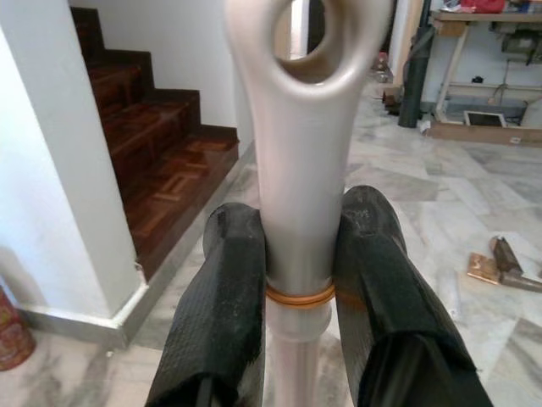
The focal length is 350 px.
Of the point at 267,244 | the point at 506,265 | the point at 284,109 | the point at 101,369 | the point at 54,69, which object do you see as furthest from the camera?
the point at 506,265

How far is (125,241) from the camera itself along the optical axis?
859 millimetres

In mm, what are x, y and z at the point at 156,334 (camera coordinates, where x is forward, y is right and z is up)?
(952, -322, -364)

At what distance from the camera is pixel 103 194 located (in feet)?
2.493

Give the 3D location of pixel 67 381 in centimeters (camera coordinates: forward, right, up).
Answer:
(84.4, -50.2, -43.7)

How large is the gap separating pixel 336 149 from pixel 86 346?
1.063 m

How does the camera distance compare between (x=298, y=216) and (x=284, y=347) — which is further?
(x=284, y=347)

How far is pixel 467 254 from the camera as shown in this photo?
49.11 inches

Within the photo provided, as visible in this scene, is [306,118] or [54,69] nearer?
[306,118]

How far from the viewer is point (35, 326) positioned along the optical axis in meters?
0.943

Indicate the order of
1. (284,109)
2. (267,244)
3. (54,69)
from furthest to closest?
1. (54,69)
2. (267,244)
3. (284,109)

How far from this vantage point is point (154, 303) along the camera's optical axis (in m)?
1.027

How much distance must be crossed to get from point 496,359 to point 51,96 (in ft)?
3.902

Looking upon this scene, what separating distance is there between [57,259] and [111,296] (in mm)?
150

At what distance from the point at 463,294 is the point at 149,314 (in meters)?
0.964

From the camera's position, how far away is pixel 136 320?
0.941 metres

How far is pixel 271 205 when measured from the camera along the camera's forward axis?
0.261ft

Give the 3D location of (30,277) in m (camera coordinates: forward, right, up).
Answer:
(0.857, -0.602, -0.187)

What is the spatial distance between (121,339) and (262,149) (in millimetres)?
977

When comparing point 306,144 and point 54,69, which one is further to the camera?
point 54,69

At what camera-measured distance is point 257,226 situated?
0.086m

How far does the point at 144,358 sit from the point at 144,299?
0.153m

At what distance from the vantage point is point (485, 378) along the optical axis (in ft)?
2.880
